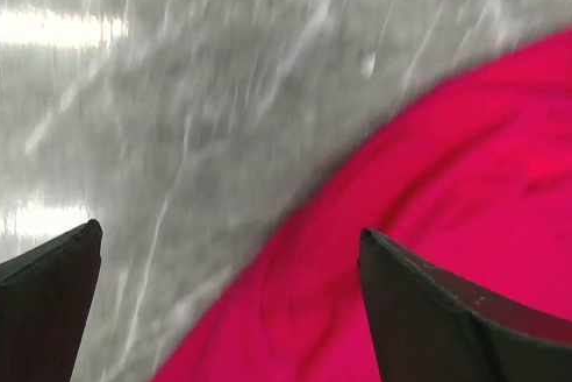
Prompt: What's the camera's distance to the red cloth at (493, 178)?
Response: 11.8 inches

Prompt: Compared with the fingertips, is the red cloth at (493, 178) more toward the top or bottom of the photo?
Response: Top

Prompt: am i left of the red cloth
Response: Yes

